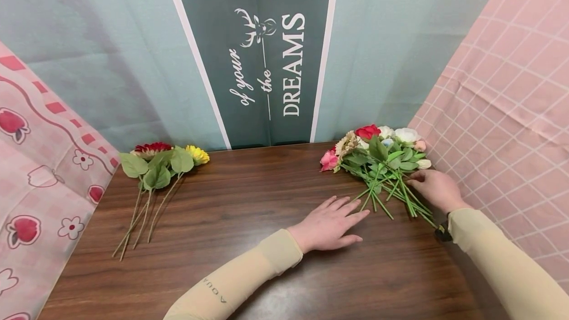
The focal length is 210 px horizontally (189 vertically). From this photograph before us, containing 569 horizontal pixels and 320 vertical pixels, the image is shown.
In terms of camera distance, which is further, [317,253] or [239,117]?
[239,117]

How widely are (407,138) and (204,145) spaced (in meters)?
0.676

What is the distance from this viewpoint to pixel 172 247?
0.492 metres

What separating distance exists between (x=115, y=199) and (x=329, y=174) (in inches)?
24.58

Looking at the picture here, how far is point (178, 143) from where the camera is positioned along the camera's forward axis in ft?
2.247

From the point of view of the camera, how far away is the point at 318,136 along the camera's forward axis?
74.2 cm

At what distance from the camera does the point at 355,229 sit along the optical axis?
1.728ft

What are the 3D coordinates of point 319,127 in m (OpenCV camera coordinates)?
(0.120, -0.120, 0.709)

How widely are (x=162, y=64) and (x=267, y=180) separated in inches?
16.33

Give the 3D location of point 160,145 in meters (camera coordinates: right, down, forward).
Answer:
(-0.349, -0.044, 0.580)

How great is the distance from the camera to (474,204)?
1.838ft

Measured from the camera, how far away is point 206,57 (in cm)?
50.0

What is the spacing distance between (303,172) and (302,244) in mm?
297

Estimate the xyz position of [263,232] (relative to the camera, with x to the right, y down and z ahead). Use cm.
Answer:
(-5.2, 20.1, 52.2)

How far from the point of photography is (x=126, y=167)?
60.8cm

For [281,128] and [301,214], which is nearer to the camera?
[301,214]

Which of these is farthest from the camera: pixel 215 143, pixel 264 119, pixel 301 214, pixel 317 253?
pixel 215 143

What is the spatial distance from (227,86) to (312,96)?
0.240m

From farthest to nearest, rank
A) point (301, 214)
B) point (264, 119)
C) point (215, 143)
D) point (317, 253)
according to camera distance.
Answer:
point (215, 143) → point (264, 119) → point (301, 214) → point (317, 253)

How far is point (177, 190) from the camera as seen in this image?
60.2 cm

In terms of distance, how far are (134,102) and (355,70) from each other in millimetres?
588

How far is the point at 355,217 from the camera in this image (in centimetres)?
45.3

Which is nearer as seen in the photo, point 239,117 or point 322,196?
point 322,196
